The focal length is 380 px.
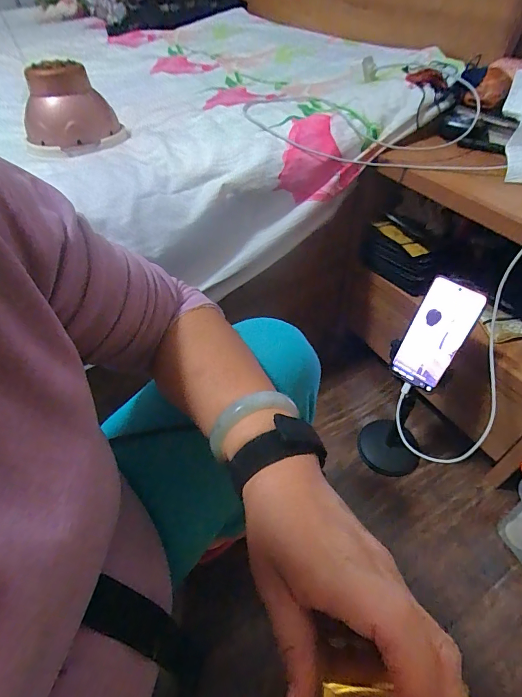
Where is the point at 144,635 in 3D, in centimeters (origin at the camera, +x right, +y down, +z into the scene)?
(-9.2, 22.5, 29.8)

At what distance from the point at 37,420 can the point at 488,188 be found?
1.963 feet

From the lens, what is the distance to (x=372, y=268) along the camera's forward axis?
2.382 feet

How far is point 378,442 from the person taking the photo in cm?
75.0

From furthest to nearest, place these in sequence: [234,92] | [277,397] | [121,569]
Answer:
[234,92] → [121,569] → [277,397]

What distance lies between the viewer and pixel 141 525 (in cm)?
35.4

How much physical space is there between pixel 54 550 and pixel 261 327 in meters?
0.267

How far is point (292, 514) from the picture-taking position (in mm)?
199

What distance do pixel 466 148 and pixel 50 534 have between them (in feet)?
2.345

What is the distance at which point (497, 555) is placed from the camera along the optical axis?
0.631 meters

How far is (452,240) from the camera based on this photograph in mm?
698

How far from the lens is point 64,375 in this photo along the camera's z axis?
230mm

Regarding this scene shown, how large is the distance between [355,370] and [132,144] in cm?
62.7

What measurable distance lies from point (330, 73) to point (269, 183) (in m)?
0.378

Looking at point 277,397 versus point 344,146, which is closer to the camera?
point 277,397

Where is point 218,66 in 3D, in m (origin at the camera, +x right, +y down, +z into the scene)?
(-0.097, -0.637, 0.858)

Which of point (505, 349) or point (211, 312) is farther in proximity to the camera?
point (505, 349)

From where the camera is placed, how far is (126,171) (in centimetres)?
55.1

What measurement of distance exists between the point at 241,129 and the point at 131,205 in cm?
22.5

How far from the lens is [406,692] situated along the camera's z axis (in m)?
0.130

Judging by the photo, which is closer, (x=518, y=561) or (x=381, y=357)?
(x=518, y=561)

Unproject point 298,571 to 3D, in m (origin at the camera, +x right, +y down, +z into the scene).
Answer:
(0.017, 0.102, 0.173)

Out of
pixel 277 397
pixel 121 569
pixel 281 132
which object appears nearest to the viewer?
pixel 277 397
